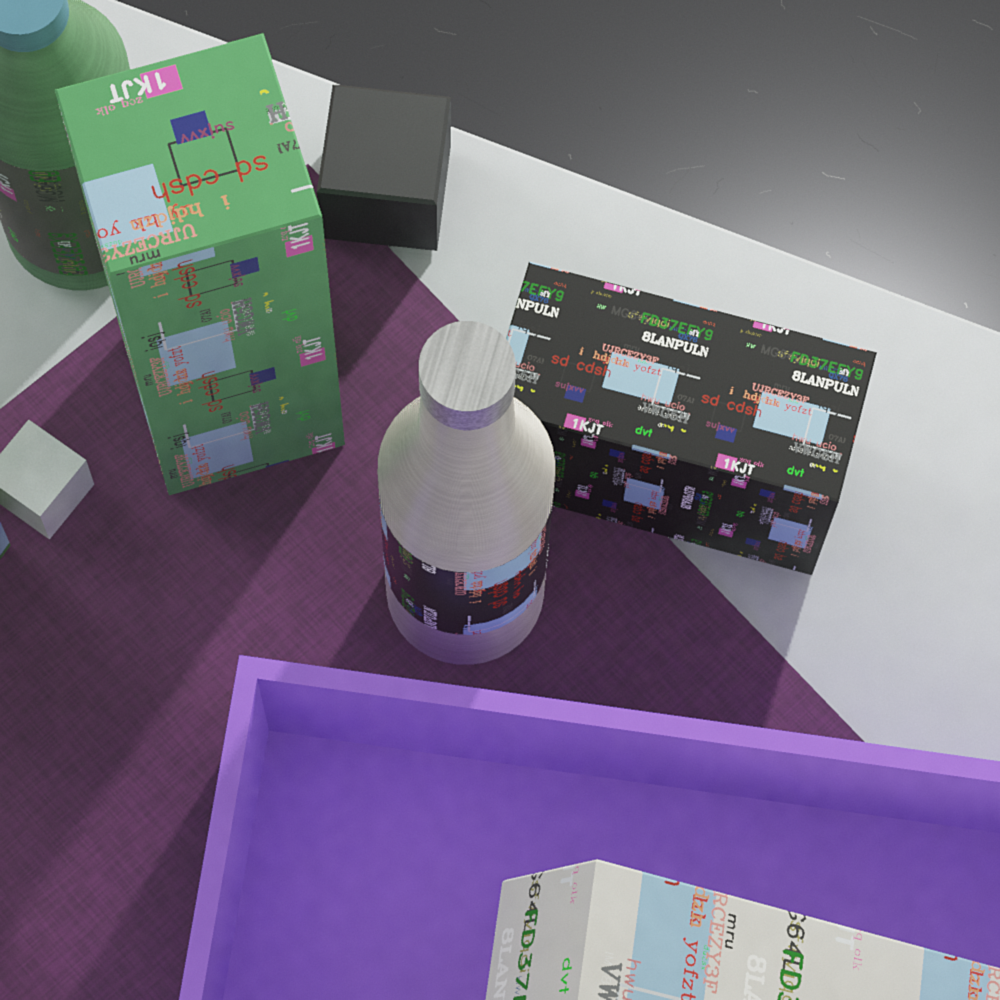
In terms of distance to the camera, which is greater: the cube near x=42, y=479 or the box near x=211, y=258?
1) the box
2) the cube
2
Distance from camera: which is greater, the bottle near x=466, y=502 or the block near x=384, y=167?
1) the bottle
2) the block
2
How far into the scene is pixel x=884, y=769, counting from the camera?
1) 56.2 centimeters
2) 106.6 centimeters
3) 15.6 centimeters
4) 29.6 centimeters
2
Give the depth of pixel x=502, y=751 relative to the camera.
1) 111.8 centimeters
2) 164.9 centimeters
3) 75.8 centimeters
1
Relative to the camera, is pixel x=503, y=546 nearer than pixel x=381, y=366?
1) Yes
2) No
1
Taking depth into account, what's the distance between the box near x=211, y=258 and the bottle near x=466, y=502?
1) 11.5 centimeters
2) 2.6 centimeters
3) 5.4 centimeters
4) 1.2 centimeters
1
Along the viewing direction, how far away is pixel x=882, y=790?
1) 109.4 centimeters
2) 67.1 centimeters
1
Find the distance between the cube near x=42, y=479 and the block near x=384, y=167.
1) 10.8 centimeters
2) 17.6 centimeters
2
